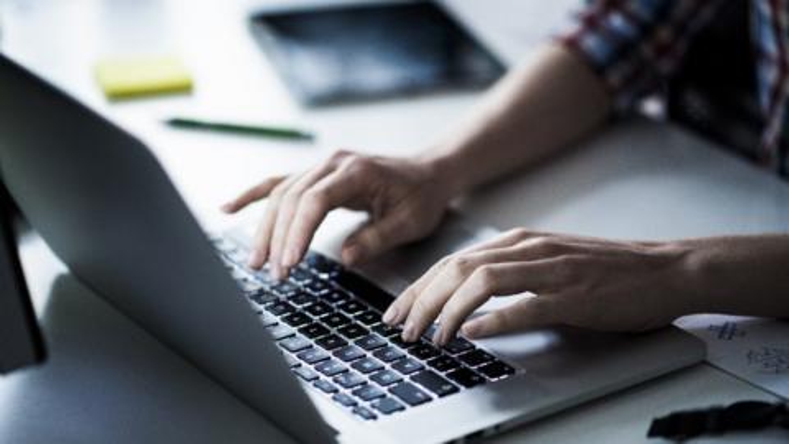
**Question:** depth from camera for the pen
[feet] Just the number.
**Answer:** 5.4

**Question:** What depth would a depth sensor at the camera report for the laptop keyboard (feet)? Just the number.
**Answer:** 4.2

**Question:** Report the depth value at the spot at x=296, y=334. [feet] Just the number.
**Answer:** 4.2

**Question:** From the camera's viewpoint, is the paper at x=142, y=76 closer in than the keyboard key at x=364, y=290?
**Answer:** no

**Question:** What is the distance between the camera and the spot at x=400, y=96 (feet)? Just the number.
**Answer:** 5.8

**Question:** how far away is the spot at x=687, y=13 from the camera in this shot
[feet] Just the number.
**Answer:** 5.6

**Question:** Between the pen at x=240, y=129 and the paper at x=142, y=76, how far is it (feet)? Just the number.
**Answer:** 0.5

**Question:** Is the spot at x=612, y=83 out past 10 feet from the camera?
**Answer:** no

